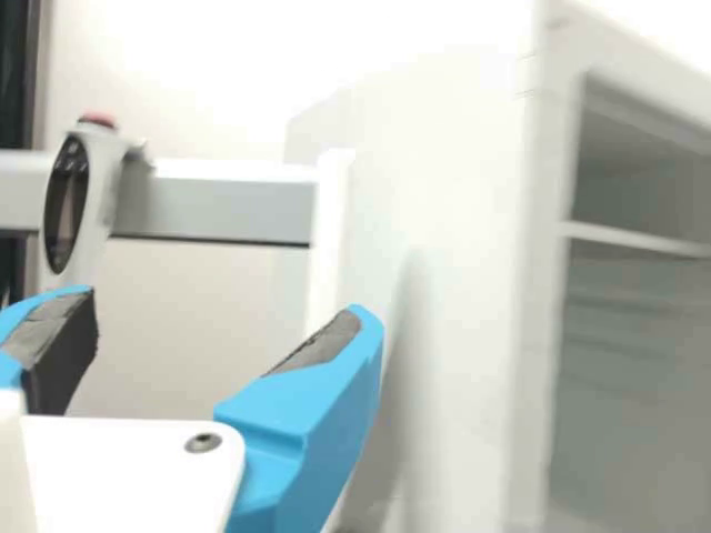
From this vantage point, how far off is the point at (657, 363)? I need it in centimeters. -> about 47.9 cm
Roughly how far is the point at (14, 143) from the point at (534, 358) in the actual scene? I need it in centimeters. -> about 122.0 cm
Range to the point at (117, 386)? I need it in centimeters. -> about 106.9 cm
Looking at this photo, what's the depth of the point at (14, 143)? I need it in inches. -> about 42.3 in
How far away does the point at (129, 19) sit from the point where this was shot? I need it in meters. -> about 1.088 m
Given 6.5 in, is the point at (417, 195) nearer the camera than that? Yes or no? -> no
